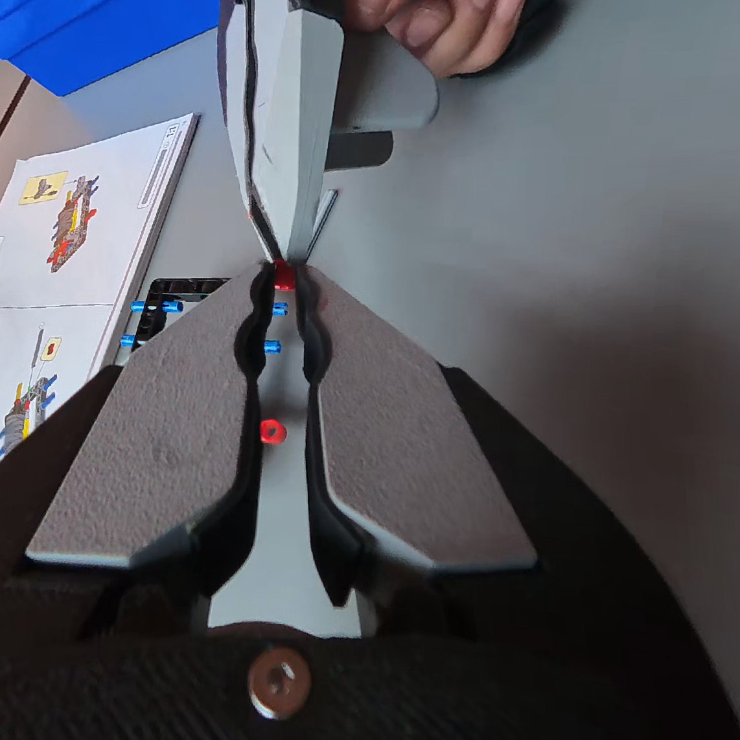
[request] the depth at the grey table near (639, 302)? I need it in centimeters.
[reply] Around 17.1 centimetres.
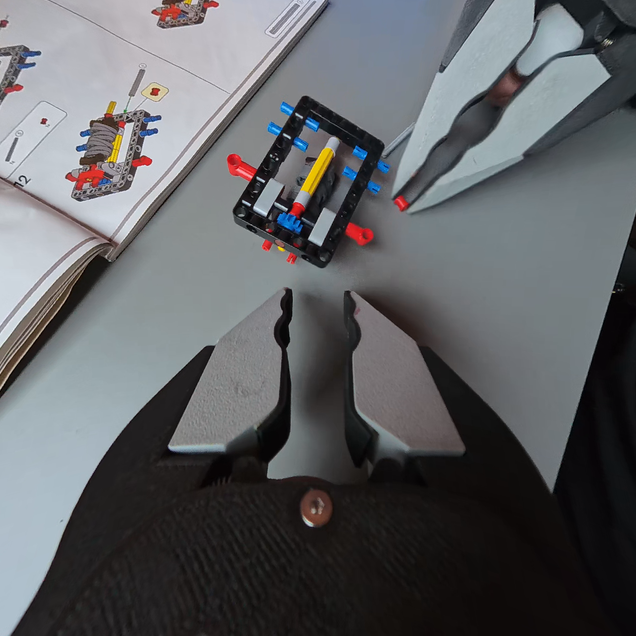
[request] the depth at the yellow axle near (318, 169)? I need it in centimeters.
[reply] Around 15.1 centimetres.
